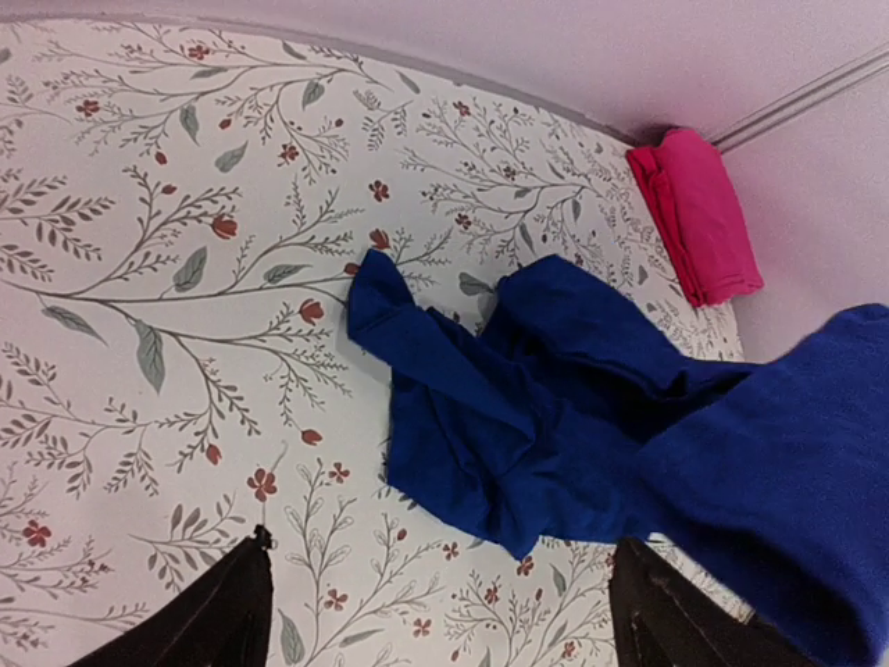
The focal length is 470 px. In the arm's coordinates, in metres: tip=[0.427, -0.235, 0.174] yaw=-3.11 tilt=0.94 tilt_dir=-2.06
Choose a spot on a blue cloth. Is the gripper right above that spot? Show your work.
Blue cloth: pixel (566, 424)
Spot straight below the gripper: (261, 511)
Gap right in the image ≈ 0.189 m
Gap up in the image ≈ 0.057 m
Image right, in the arm's axes = (cos(yaw), sin(yaw)) = (cos(-3.11), sin(-3.11)) = (-1.000, -0.032)
Image up, in the arm's axes = (-sin(yaw), cos(yaw)) = (0.032, -1.000)
Move = gap right · image right + gap up · image up = 0.189 · (-1.000, -0.032) + 0.057 · (0.032, -1.000) = (-0.187, -0.063) m
Goal = tip + move = (0.427, -0.235) + (-0.187, -0.063) = (0.240, -0.298) m
Length of the move = √((-0.187)² + (-0.063)²) = 0.197 m
Lined up (within 0.02 m)? 0.197 ≥ 0.02, so no
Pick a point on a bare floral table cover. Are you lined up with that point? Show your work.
Bare floral table cover: pixel (202, 181)
Spot straight below the gripper: (261, 511)
Gap right in the image ≈ -0.061 m
Gap up in the image ≈ 0.187 m
Image right, in the arm's axes = (cos(yaw), sin(yaw)) = (cos(-3.11), sin(-3.11)) = (-1.000, -0.032)
Image up, in the arm's axes = (-sin(yaw), cos(yaw)) = (0.032, -1.000)
Move = gap right · image right + gap up · image up = -0.061 · (-1.000, -0.032) + 0.187 · (0.032, -1.000) = (0.067, -0.185) m
Goal = tip + move = (0.427, -0.235) + (0.067, -0.185) = (0.494, -0.420) m
Length of the move = √(0.067² + (-0.185)²) = 0.197 m
Lined up (within 0.02 m)? 0.197 ≥ 0.02, so no
